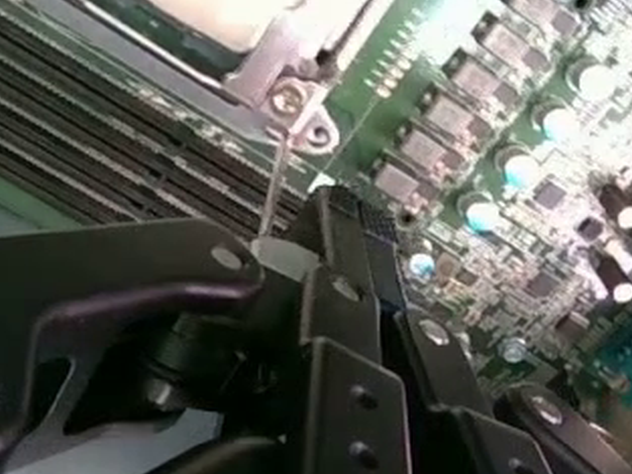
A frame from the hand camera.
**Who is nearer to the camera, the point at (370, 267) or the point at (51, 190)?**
the point at (370, 267)

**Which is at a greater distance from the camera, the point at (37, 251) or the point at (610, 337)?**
the point at (610, 337)

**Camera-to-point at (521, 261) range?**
0.218 m

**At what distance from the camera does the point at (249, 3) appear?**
0.181 m

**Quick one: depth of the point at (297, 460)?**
0.081 m

